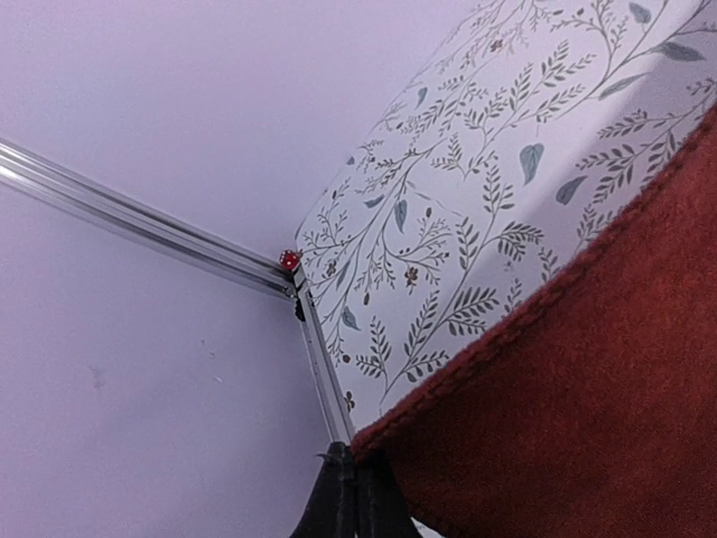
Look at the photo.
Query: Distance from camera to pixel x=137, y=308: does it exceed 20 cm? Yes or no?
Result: yes
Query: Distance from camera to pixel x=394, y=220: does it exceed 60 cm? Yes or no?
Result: no
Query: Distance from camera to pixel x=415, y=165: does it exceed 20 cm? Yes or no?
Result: yes
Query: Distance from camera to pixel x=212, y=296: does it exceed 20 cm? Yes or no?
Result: yes
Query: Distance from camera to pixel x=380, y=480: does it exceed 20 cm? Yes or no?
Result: no
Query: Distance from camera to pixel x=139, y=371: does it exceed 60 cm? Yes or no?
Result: no
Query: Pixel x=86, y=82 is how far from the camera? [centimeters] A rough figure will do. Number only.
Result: 28
